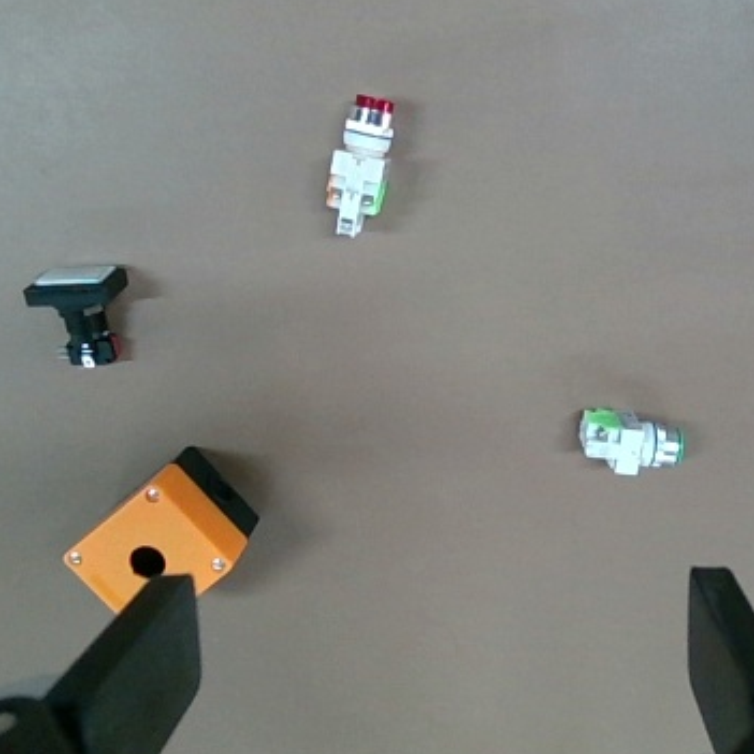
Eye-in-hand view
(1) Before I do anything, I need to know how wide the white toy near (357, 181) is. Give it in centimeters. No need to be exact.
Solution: roughly 3 cm
